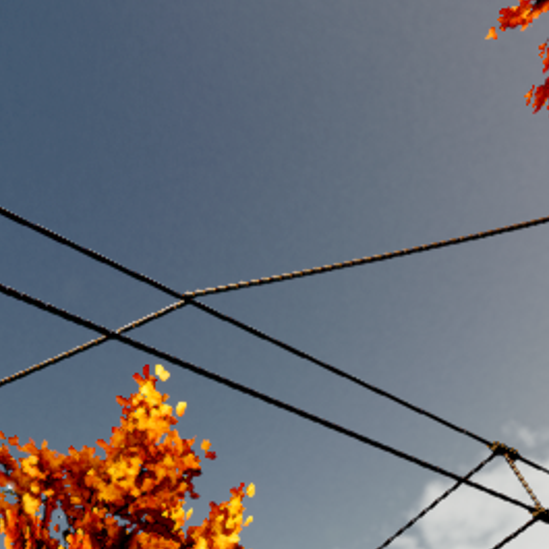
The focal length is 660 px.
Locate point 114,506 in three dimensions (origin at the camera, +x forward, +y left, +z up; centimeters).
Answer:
(874, 227, -329)

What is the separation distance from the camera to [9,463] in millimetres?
8690

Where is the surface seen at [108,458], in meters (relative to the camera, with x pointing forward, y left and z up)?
(8.70, 2.31, -2.57)

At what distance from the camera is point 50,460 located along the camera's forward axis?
869cm

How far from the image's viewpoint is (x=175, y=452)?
8.70 m

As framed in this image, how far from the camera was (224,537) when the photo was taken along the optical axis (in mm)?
8775

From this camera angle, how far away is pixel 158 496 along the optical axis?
8.74m

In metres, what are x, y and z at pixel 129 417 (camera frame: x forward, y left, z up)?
(8.67, 1.98, -1.97)

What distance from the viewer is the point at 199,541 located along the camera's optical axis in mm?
8776

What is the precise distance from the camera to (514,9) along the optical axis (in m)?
8.73

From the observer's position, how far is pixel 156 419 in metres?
8.67

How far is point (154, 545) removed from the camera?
28.8ft
